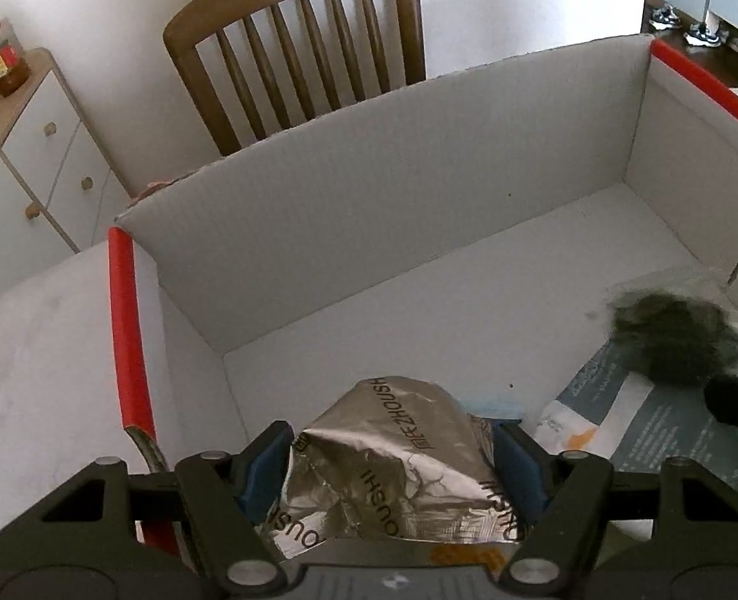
1. Range to the point at column 232, row 509 (centimetres)? Number only.
7.6
2. how far the point at column 598, row 349 from the point at column 164, row 319
Measure in centimetres. Number only.
20.2
3. Given the point at column 667, row 166 and the point at column 164, row 319, return the one closer to the camera.
point at column 164, row 319
4. The point at column 598, row 349 — depth (centimetres)? Number only.
22.1
5. For this image, determine the depth of the point at column 367, row 52. Measure in centimetres. Number only.
85.0
6. Quick one: depth of the point at column 369, row 167 (centimetres)? Number only.
20.3
7. Find the distance between the point at column 572, row 392 and the camera. Measure in centimetres. Number only.
19.6
